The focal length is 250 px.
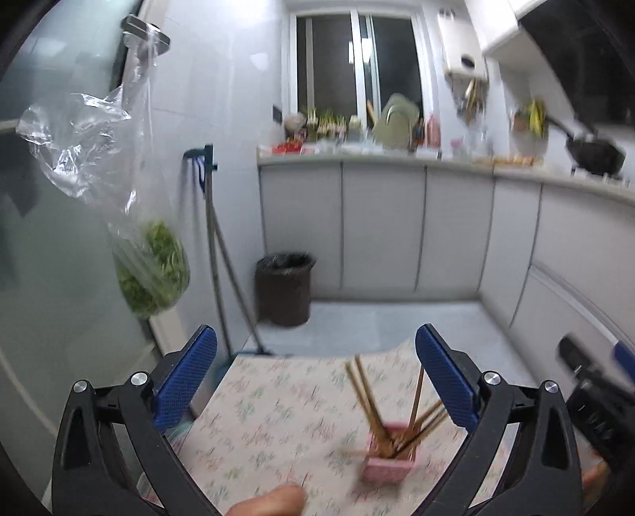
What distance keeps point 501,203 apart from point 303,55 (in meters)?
1.772

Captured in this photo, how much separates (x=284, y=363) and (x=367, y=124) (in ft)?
5.512

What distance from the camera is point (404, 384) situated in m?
0.459

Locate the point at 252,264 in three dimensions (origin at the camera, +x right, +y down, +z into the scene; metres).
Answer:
(-0.301, 0.032, 1.118)

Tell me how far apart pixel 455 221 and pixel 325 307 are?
82.2 centimetres

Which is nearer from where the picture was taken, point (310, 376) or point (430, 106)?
point (310, 376)

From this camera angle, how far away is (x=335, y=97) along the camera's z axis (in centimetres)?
155.3

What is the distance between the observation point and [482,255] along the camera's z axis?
112.6cm

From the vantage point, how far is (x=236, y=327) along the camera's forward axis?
3.067ft

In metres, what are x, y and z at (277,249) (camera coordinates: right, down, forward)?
(-0.208, -0.047, 1.266)

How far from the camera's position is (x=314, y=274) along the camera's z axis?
4.241 ft

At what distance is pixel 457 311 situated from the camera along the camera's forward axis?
3.823 ft

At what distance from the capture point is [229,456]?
0.995 ft

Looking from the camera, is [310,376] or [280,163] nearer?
[310,376]

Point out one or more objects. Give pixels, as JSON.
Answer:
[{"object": "holder", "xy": [389, 465]}]

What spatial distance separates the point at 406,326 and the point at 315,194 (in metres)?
0.771

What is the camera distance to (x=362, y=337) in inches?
41.14

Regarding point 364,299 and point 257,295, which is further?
point 364,299
